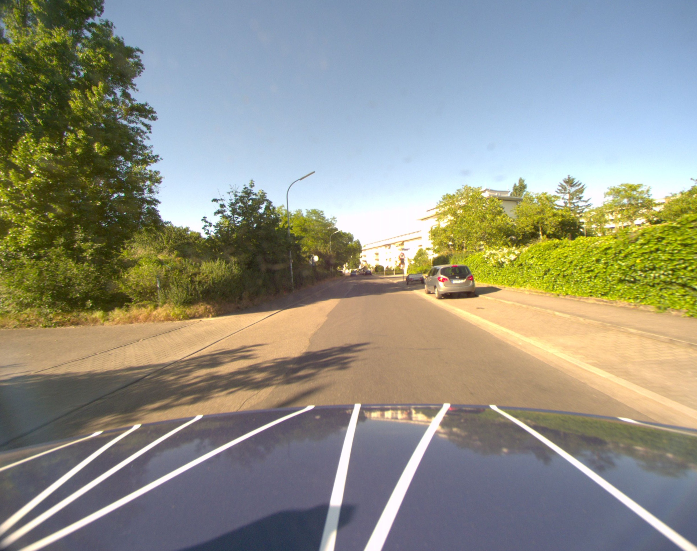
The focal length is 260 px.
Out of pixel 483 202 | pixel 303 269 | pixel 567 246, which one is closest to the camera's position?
pixel 567 246

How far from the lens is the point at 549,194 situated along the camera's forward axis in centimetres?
4613

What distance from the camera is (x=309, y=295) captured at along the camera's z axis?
1885 centimetres

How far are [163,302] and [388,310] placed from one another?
8263 millimetres

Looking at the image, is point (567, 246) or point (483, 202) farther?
point (483, 202)

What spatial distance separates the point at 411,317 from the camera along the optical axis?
8.46m

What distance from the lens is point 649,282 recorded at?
20.3 feet

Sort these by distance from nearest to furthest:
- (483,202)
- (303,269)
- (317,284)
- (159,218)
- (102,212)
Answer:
1. (102,212)
2. (159,218)
3. (303,269)
4. (317,284)
5. (483,202)

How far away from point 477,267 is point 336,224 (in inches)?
1512

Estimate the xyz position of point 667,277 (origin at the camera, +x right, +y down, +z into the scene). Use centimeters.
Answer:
(727, 4, 576)

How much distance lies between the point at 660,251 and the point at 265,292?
15.3 metres

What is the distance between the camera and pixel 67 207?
34.1ft

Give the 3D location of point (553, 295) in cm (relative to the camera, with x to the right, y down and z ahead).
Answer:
(768, 74, 960)

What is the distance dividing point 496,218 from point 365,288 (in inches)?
1008

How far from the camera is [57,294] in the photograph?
32.0 ft

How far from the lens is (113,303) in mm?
10996

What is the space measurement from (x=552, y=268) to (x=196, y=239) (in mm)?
62735

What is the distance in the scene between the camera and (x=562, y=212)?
41.5 metres

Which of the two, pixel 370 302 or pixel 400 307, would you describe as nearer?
pixel 400 307

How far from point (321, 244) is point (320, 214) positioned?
23.7 ft

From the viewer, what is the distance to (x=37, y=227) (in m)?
9.77

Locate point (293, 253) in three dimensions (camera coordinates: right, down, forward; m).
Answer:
(-4.22, -1.71, 20.35)

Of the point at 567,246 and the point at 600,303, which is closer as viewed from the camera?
the point at 600,303
